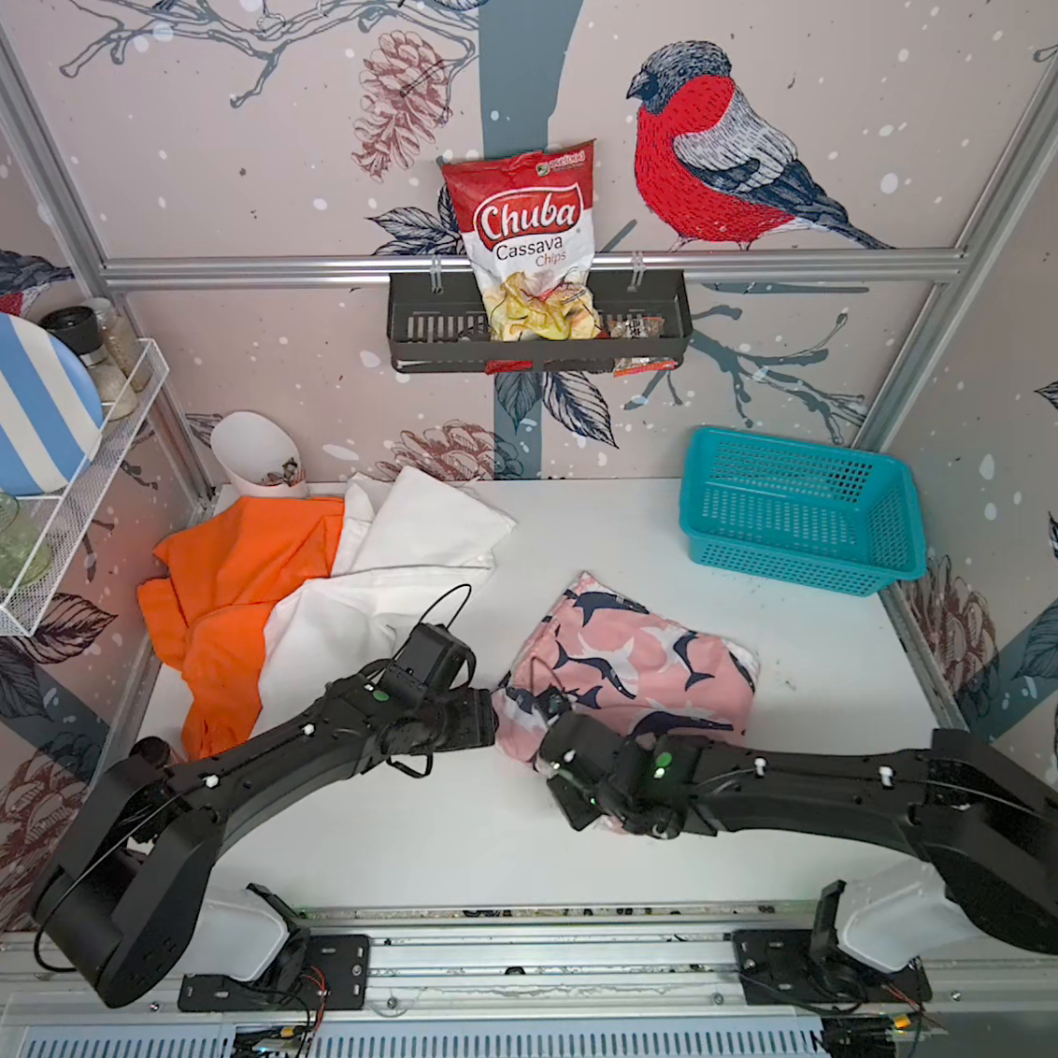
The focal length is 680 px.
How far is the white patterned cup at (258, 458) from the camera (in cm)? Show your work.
Edge pixels: (233, 483), (284, 432)
Real span: about 12.1 cm
Apparent span = sqrt((284 - 233)^2 + (483 - 432)^2) = 72 px
Distance from the camera = focal length * real span / apparent span = 680 * 12.1 / 72 = 114.3 cm
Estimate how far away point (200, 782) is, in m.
0.472
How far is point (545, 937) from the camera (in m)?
0.786
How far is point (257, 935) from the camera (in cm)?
60.3
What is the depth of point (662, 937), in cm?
78.6
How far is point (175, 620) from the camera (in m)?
1.044
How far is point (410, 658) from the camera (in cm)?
68.7
